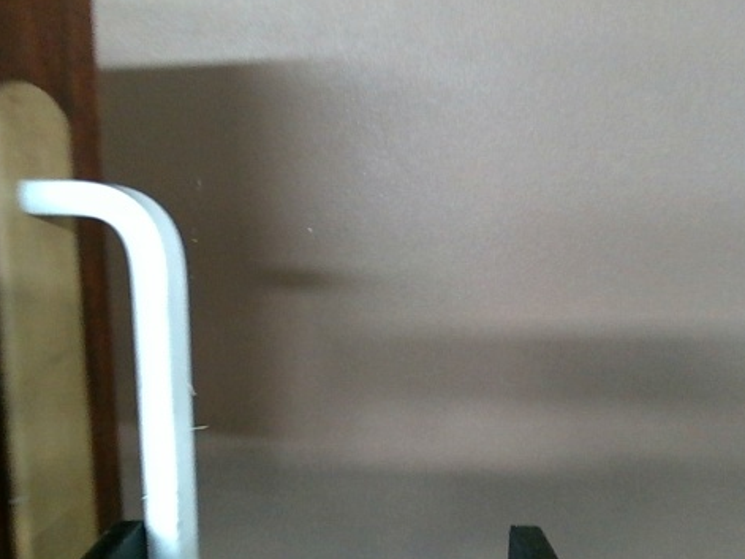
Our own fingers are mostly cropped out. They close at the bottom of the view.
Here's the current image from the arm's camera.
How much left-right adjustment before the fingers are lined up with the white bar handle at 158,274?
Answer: Left 3.2 centimeters
